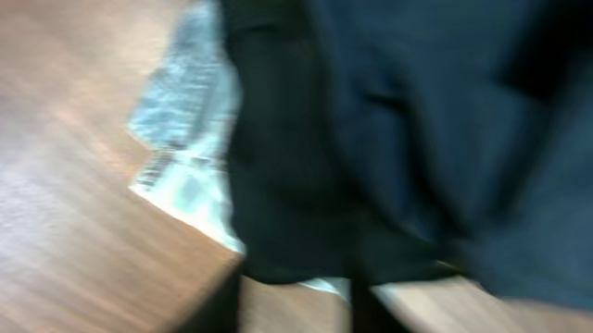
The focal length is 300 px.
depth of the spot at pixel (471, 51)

Roughly 15.0 cm from the viewpoint.

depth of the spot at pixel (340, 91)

Roughly 15.2 cm from the viewpoint.

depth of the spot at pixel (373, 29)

Roughly 14.7 cm from the viewpoint.

